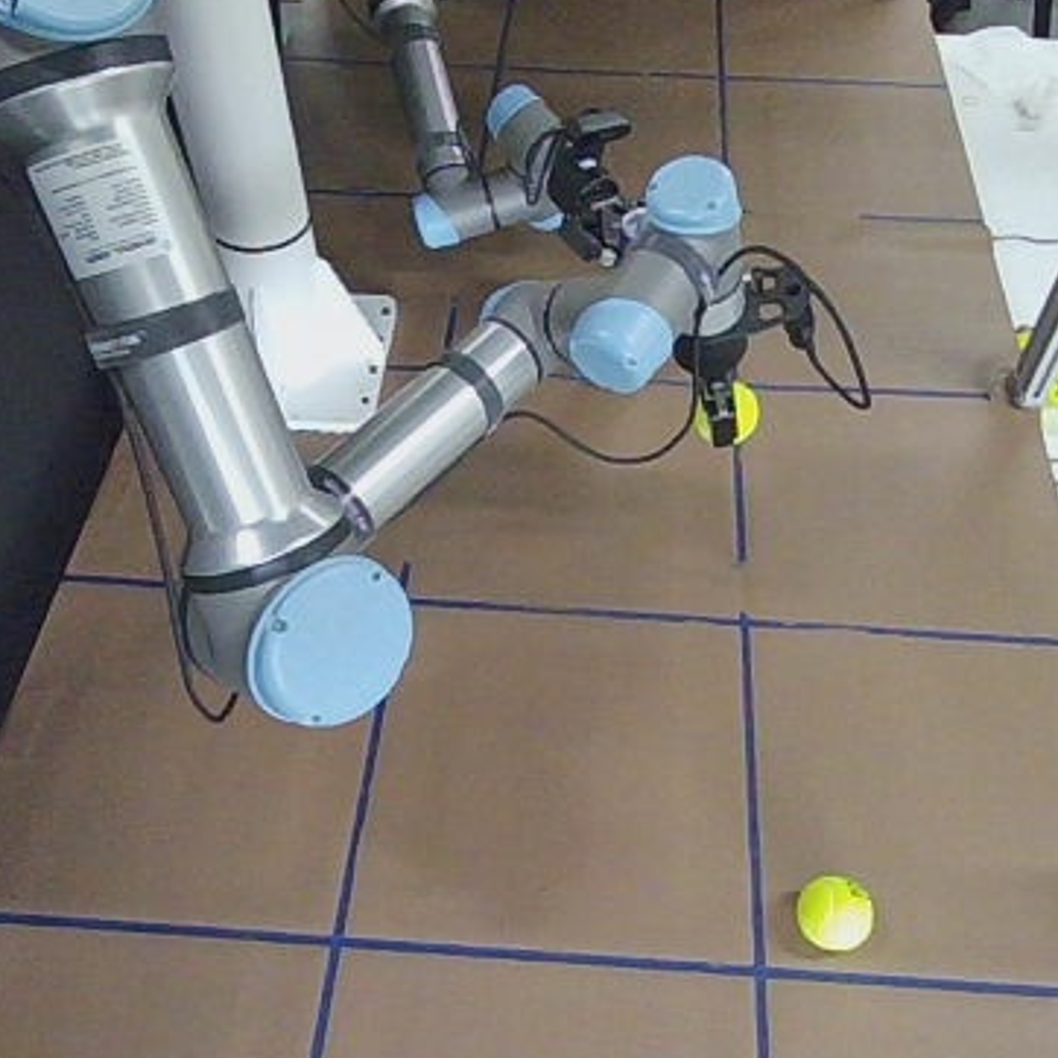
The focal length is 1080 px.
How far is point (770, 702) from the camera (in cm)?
117.8
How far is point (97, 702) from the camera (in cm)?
117.1
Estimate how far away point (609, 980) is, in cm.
100.3
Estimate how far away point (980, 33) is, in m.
2.17
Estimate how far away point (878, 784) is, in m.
1.12
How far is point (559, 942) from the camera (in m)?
1.02
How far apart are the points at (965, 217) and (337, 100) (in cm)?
107.6
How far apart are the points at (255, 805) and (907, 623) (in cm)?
74.8
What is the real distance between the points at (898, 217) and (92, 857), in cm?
147.8
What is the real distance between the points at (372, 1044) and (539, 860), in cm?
23.1
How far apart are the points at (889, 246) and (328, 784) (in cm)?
117.8
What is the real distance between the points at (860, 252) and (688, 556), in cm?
66.6
